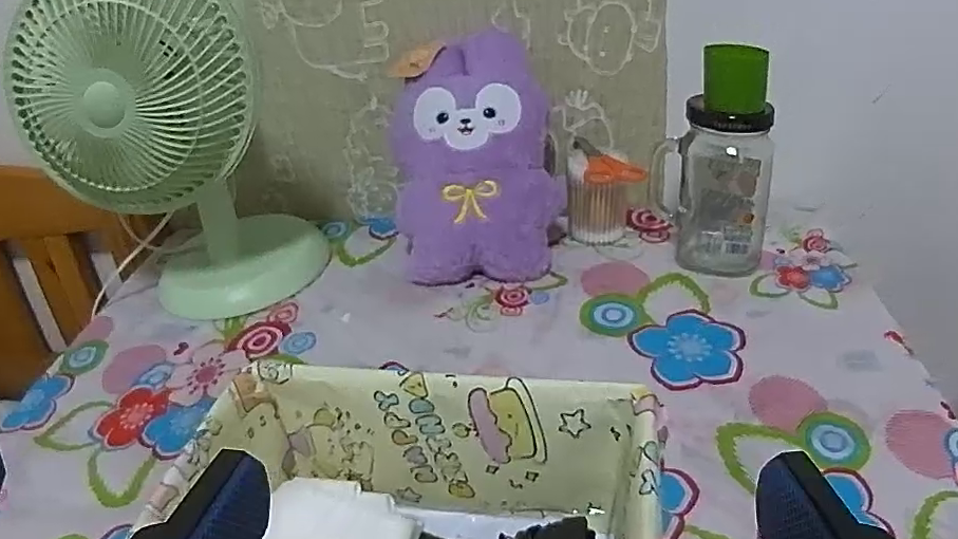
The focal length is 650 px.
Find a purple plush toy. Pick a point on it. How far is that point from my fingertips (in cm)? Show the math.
Where the fingertips would meet: pixel (517, 458), depth ~ 12.9 cm
Purple plush toy: pixel (475, 169), depth ~ 51.2 cm
Ahead = object depth - fingertip depth = 51.2 - 12.9 = 38.3 cm
Right of the fingertips ~ -3.0 cm
Down from the fingertips ~ -12.3 cm
Straight-line distance = sqrt(ahead**2 + right**2 + down**2) = sqrt(38.3**2 + (-3.0)**2 + (-12.3)**2) = 40.3 cm
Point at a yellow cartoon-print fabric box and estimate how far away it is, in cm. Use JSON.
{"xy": [454, 412], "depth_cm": 28.5}
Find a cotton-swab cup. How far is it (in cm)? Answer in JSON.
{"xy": [597, 201], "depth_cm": 56.2}
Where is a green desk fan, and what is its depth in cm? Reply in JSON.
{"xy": [137, 106], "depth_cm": 38.0}
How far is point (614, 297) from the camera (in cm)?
50.8
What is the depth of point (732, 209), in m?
0.488
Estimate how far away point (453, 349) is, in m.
0.463
